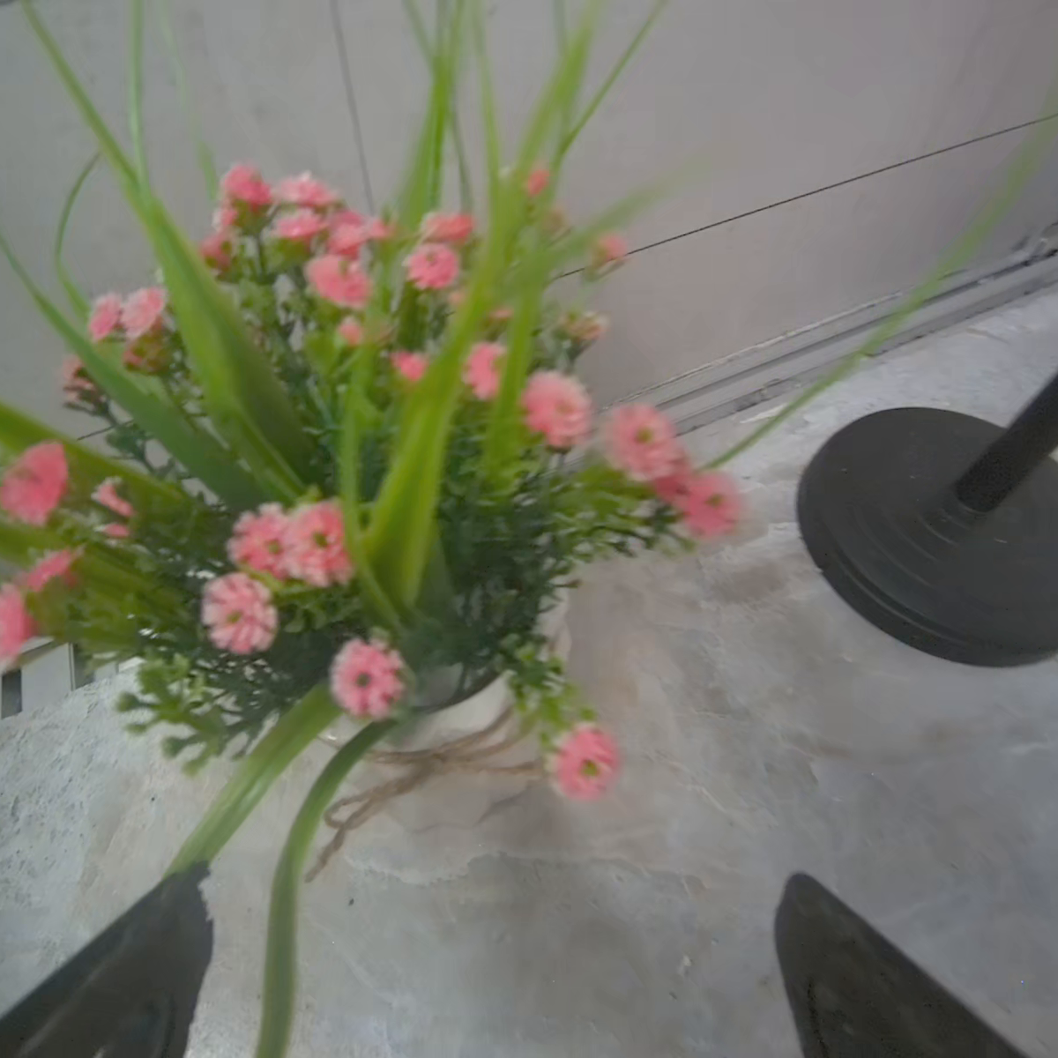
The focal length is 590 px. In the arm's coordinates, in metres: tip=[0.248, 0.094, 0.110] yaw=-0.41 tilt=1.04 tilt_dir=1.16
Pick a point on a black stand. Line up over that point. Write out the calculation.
Black stand: pixel (964, 545)
Going straight down, the gripper lands at: (498, 918)
Gap right in the image: about 0.181 m
Gap up in the image: about 0.113 m
Image right, in the arm's axes = (cos(yaw), sin(yaw)) = (cos(-0.41), sin(-0.41)) = (0.917, -0.399)
Image up, in the arm's axes = (-sin(yaw), cos(yaw)) = (0.399, 0.917)
Move = gap right * image right + gap up * image up = 0.181 * (0.917, -0.399) + 0.113 * (0.399, 0.917) = (0.211, 0.031) m
Target = tip + move = (0.248, 0.094) + (0.211, 0.031) = (0.459, 0.125) m
Distance to move = sqrt(0.211^2 + 0.031^2) = 0.213 m
Lined up already (within 0.02 m)? 0.213 >= 0.02, so no
